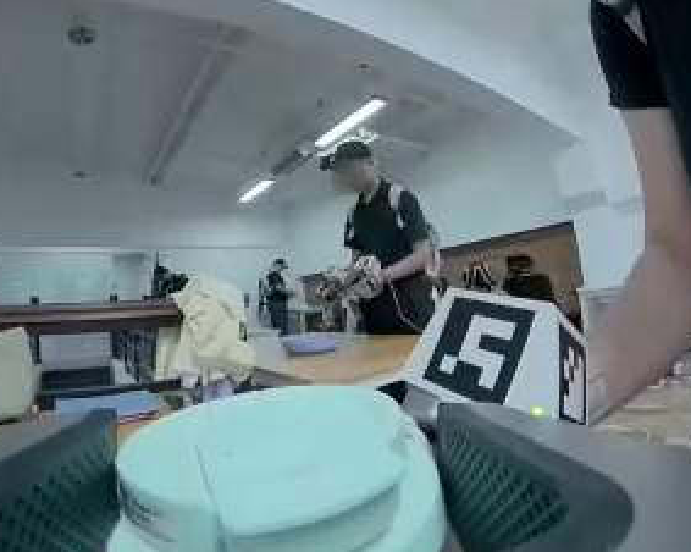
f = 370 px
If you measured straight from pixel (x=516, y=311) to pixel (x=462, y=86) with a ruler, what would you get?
231 cm

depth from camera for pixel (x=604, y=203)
306 cm

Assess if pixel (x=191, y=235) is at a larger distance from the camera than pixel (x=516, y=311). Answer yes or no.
yes

